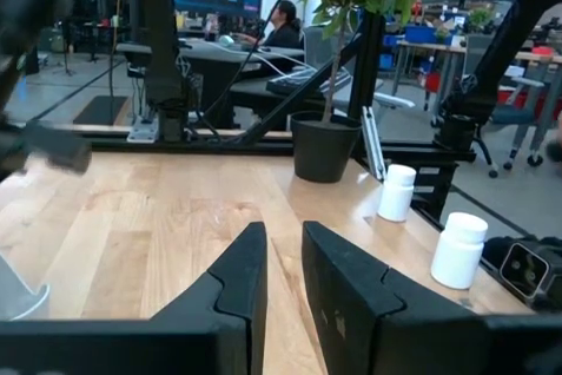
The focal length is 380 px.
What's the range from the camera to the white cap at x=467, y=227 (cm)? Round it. 38
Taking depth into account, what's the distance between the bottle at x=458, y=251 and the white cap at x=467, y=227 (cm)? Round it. 3
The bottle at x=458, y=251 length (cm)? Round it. 8
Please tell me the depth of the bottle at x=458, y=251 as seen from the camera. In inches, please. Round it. 15
